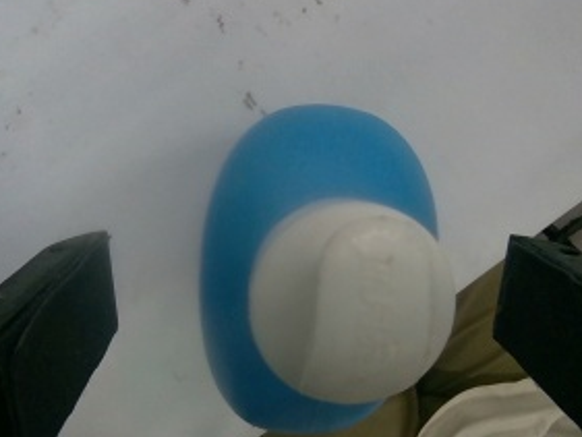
As far as I can tell, the white cap is 0.061 m from the camera.
In reality, the white cap is 0.031 m wide.
